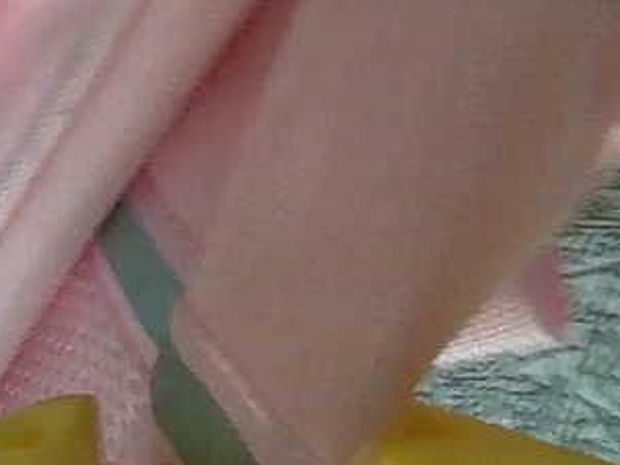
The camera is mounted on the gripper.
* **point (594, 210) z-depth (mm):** 141
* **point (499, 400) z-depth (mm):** 150
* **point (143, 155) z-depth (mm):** 114
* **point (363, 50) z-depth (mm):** 100
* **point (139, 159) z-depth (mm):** 114
